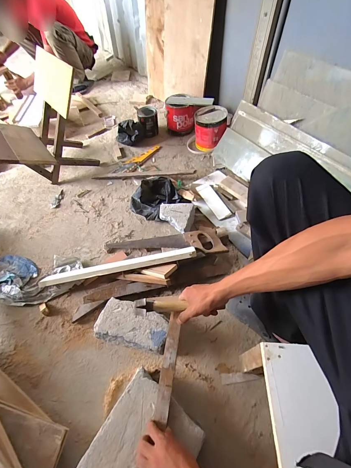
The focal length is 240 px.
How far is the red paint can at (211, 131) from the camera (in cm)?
116.7
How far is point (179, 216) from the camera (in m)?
0.88
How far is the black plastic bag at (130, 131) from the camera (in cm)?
123.9
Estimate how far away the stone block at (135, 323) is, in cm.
68.9
